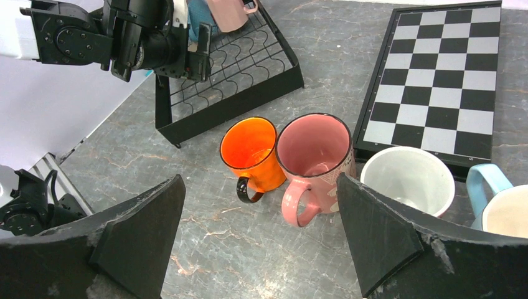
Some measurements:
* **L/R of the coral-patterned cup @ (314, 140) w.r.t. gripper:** Right.
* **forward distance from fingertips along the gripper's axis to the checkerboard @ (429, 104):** 201 millimeters.
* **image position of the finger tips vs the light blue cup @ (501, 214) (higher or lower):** Higher.
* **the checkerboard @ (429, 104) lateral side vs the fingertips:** Right.
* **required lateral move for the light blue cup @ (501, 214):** Right.
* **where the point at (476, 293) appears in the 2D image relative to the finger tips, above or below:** Below.
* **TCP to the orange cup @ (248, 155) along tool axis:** 186 millimeters.
